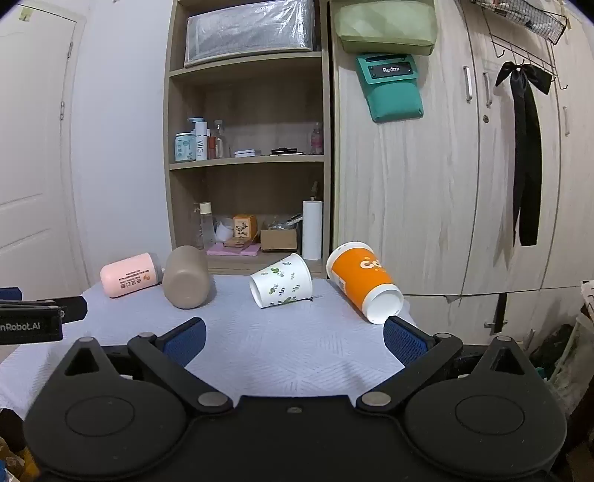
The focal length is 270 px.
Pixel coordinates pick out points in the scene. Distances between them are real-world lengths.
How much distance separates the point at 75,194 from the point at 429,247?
5.365 feet

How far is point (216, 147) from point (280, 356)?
71.6 cm

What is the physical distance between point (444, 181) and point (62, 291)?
171.3cm

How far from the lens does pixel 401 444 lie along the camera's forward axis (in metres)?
0.042

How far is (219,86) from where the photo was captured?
82.9 cm

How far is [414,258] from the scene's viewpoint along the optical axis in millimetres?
680

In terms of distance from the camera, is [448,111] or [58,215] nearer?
[448,111]

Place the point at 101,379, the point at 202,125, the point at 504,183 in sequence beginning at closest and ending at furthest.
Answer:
1. the point at 101,379
2. the point at 504,183
3. the point at 202,125

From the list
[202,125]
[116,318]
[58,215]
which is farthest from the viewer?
[58,215]

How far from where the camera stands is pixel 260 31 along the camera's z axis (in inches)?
22.20

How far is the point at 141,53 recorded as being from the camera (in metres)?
0.905

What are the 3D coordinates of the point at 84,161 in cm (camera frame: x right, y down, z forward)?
(-110.1, -50.8, 109.1)

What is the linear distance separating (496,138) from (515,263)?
37.7 cm

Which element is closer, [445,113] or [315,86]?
[445,113]

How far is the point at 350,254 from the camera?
1.422 ft

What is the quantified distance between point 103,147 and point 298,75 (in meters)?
1.015

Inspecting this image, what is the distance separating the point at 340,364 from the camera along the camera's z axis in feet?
0.958

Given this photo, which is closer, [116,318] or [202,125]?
[116,318]

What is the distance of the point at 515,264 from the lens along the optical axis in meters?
0.647

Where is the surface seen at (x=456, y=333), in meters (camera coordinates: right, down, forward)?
(0.516, 0.241, 0.744)

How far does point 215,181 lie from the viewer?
3.300 ft

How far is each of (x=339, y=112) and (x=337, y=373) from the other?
567 mm

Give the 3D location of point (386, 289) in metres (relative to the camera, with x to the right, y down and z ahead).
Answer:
(0.123, 0.042, 0.348)
